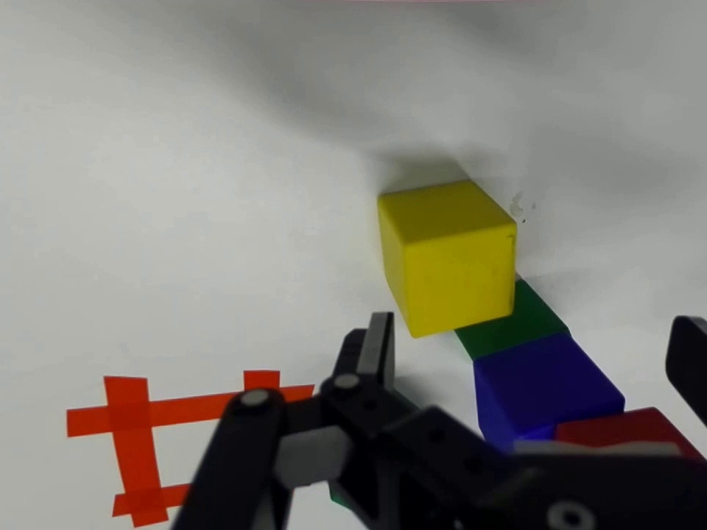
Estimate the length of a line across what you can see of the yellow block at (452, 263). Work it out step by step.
Real size ≈ 6.7 cm
Edge pixels: (439, 185), (463, 326)
Size in the image = √((463 − 439)² + (326 − 185)²) = 143 px
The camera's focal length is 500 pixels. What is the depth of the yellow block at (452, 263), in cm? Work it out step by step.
Depth = focal length × real size ÷ size in the image = 500 × 6.7 ÷ 143 = 23.4 cm
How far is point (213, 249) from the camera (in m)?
0.23
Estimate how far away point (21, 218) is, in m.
0.20
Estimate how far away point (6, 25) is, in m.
0.17
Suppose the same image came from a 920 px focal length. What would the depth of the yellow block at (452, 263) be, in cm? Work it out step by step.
Depth = focal length × real size ÷ size in the image = 920 × 6.7 ÷ 143 = 43.1 cm
